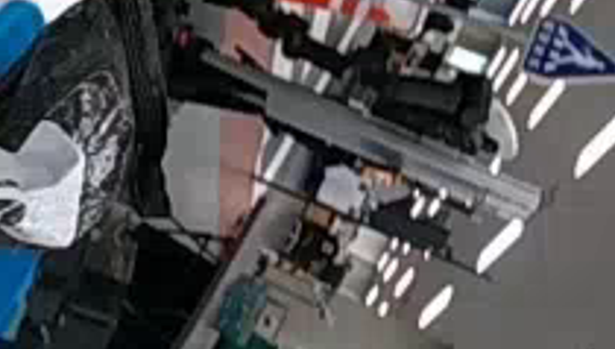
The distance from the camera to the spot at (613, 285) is 4.5 metres.
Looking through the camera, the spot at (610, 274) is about 4.6 metres away.
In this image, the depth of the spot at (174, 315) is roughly 2.8 metres.
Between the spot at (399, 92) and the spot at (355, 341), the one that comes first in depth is the spot at (399, 92).
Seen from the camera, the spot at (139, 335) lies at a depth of 3.0 metres.
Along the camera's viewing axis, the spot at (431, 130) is 2.0 metres out.
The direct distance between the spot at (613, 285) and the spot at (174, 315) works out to 3.1 metres.
